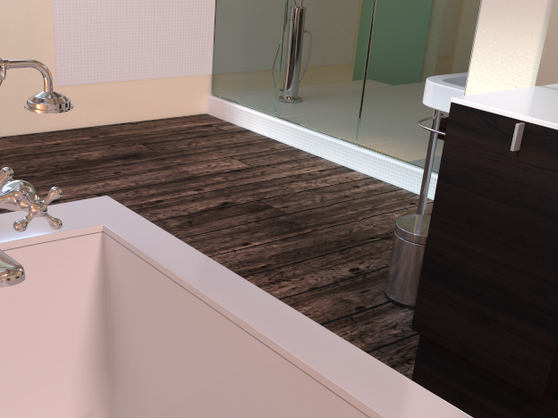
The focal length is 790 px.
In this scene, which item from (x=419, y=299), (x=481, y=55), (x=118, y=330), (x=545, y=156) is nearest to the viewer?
(x=118, y=330)

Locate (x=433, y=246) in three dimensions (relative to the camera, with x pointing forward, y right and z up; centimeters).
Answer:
(204, 40, -10)

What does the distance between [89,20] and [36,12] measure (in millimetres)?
319

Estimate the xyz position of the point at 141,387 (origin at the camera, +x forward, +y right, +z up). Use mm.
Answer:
(1485, -258, -335)

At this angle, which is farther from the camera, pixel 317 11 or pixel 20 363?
pixel 317 11

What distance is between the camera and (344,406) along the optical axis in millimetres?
1044

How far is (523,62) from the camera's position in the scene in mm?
2161

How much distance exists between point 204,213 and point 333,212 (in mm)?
586

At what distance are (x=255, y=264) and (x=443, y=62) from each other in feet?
4.61

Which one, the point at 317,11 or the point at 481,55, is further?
the point at 317,11

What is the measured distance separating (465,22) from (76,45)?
2180mm

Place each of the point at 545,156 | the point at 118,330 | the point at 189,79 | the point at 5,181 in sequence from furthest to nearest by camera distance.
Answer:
1. the point at 189,79
2. the point at 545,156
3. the point at 118,330
4. the point at 5,181

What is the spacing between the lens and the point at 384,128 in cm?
403

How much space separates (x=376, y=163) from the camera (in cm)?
409

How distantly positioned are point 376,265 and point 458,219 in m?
1.12

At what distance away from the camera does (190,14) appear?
487 cm

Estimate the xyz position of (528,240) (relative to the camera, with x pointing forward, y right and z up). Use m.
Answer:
(1.81, 0.57, -0.07)

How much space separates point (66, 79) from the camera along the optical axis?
449 cm

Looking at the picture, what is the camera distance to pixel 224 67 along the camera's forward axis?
500cm

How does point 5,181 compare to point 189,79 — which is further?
point 189,79

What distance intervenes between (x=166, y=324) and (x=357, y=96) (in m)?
2.93

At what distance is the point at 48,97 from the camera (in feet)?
3.86

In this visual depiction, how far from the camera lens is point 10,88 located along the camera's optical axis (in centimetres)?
430
